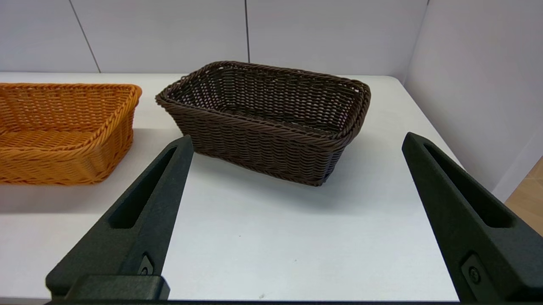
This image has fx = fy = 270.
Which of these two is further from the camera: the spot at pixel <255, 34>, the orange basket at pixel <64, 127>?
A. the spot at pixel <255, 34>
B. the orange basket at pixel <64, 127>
A.
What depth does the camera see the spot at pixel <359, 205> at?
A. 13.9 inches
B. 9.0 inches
A.
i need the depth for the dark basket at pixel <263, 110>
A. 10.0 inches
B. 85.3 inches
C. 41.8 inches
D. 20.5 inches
D.
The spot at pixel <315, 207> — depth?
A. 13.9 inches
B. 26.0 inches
A.
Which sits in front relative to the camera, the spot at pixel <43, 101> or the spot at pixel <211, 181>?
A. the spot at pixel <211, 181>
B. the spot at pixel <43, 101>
A.
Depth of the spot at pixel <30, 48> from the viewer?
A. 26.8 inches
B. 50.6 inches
A.
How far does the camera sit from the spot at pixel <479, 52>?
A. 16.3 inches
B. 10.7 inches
A.
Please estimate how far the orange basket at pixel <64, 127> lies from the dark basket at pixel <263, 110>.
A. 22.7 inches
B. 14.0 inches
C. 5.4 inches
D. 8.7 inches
B.
